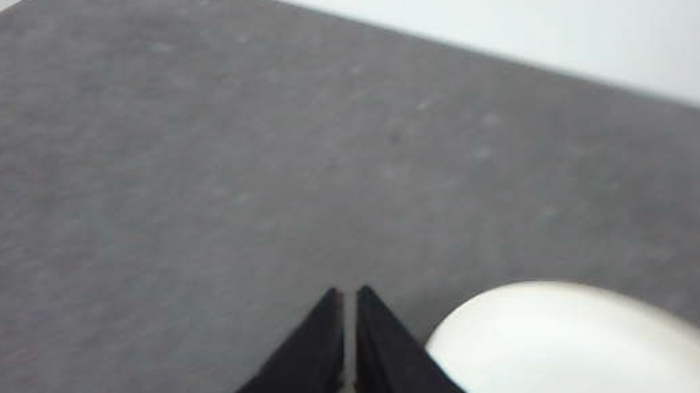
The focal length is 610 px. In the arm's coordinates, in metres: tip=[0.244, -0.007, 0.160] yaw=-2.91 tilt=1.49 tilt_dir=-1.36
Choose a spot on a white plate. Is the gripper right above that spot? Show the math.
White plate: at (612, 386)
Spot straight below the gripper: below the picture
Gap right in the picture ≈ 0.173 m
Gap up in the picture ≈ 0.141 m
Picture right, in the arm's axes = (cos(yaw), sin(yaw)) = (cos(-2.91), sin(-2.91)) = (-0.973, -0.230)
Picture up, in the arm's axes = (-sin(yaw), cos(yaw)) = (0.230, -0.973)
Move = gap right * picture right + gap up * picture up = 0.173 * (-0.973, -0.230) + 0.141 * (0.230, -0.973) = (-0.136, -0.177) m
Goal = tip + move = (0.244, -0.007) + (-0.136, -0.177) = (0.108, -0.184) m
Length of the move = sqrt((-0.136)^2 + (-0.177)^2) = 0.223 m
Lined up (within 0.02 m)? 0.223 >= 0.02, so no
